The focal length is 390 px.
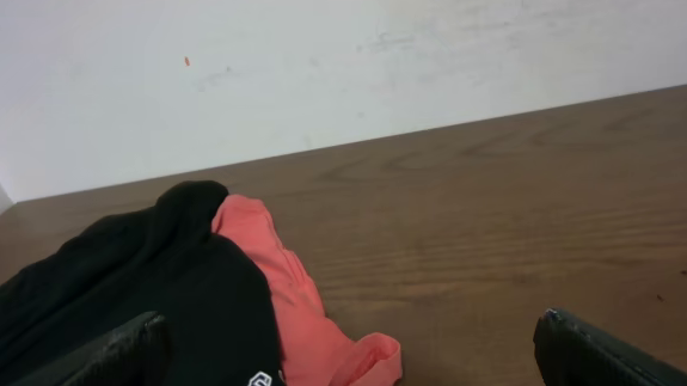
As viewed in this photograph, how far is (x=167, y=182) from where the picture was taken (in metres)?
0.616

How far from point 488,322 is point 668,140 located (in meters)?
0.381

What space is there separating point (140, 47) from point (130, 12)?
4.4cm

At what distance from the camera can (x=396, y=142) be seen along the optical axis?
59.3cm

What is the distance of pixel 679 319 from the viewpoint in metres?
0.261

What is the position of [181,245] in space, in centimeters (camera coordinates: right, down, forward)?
(-17.7, 5.7, 42.7)

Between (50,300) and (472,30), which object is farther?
(472,30)

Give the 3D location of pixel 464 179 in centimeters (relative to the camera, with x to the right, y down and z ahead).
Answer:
(14.7, -1.6, 46.9)

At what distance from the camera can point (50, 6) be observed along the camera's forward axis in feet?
1.668

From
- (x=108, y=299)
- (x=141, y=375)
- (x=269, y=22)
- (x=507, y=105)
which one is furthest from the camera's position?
(x=507, y=105)

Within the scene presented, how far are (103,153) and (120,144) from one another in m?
0.034

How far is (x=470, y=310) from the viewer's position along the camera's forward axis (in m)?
0.300

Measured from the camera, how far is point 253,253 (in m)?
0.400

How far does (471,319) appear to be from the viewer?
29.3 centimetres

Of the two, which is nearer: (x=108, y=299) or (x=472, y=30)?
(x=108, y=299)

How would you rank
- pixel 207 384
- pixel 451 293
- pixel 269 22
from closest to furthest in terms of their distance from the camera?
pixel 207 384 < pixel 451 293 < pixel 269 22

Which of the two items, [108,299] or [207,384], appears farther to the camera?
[108,299]

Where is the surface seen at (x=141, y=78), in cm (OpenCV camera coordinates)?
(-28.8, -16.4, 55.9)

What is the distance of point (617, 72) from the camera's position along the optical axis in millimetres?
587

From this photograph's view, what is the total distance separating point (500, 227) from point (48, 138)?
65.4 cm

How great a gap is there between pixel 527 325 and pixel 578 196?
0.627ft

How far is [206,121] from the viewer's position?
0.596m

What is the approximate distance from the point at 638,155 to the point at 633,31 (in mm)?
239
